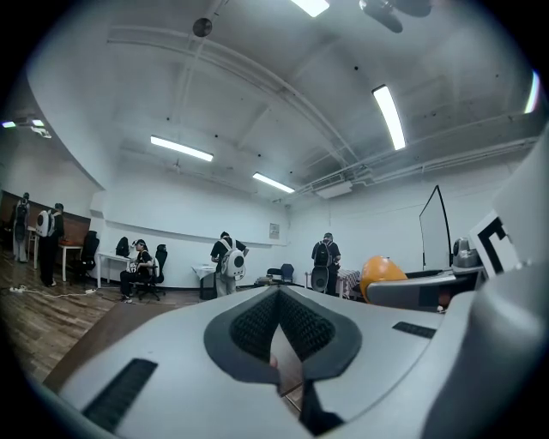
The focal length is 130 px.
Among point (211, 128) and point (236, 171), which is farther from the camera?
point (236, 171)

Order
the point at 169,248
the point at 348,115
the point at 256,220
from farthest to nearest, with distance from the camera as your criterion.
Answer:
the point at 256,220 > the point at 169,248 > the point at 348,115

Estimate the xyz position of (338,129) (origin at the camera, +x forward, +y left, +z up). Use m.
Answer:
(2.383, -1.349, 2.006)

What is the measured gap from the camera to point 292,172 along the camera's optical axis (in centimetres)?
401.0

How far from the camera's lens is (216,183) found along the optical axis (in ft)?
13.367

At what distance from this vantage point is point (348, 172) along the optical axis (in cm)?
324.2

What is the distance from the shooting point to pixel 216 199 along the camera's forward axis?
13.192 ft

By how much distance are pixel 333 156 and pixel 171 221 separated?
15.635 ft

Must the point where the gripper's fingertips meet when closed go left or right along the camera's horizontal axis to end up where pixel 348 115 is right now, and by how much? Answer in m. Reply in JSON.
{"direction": "right", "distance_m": 1.415}

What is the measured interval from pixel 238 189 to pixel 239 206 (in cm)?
64.3

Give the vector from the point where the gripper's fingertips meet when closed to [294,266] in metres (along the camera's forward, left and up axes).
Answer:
(4.850, -0.676, -1.766)

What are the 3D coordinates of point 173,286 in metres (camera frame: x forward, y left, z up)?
(2.834, 2.893, -1.861)

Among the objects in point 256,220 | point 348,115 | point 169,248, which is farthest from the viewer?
point 256,220

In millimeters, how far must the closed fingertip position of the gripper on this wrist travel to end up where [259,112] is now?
2975

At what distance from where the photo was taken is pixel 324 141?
2557 mm

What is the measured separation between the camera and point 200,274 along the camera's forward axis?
101.15 inches

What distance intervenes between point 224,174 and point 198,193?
101.6cm

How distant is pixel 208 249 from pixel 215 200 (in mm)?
1609

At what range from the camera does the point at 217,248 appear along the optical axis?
88.12 inches

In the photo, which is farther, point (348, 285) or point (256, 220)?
point (256, 220)

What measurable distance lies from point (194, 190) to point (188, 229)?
121.1 cm

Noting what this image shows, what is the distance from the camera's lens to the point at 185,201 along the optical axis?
341.8 cm

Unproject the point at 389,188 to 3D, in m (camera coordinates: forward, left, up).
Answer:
(2.937, -3.128, 0.904)

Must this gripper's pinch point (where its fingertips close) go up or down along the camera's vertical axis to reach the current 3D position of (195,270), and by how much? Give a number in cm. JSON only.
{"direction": "down", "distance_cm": 112.7}

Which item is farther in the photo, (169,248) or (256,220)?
(256,220)

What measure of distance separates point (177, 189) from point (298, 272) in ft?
16.421

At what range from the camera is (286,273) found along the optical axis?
14.728 ft
